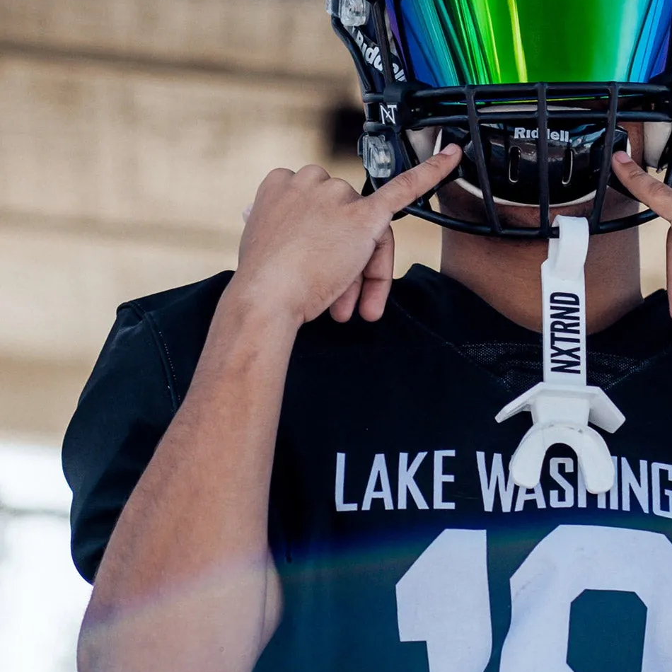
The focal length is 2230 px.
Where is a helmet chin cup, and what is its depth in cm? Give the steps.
Position in the image: (523, 160)
Edge pixels: (438, 141), (627, 150)
Size in pixels = √((627 − 438)² + (150 − 141)²) = 189 px
Actual size ≈ 12.5 cm
Distance = focal length × actual size / size in pixels = 2230 × 12.5 / 189 = 147.5 cm
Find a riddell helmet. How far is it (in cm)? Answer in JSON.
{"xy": [539, 6], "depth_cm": 147.1}
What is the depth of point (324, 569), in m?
1.343
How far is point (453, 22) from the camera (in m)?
1.487
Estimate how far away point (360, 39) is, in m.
1.573
